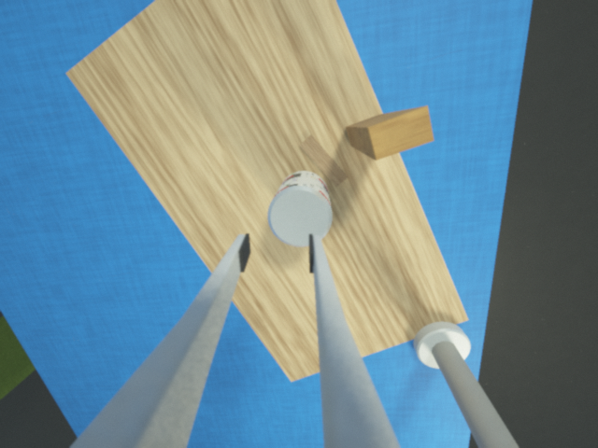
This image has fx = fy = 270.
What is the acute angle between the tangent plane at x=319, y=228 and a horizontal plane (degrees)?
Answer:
~0 degrees
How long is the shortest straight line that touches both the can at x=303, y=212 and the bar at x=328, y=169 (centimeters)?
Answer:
~0.8 cm
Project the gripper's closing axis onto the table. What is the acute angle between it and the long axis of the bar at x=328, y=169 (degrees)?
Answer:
~47 degrees
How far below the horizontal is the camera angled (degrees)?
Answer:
~69 degrees
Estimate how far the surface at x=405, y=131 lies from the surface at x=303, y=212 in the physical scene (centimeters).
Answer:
~13.3 cm
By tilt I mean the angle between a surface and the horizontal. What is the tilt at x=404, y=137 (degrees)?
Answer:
~0 degrees
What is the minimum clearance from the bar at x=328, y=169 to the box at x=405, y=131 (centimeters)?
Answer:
~3.1 cm
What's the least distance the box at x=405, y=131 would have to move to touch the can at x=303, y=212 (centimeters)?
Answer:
~6.0 cm
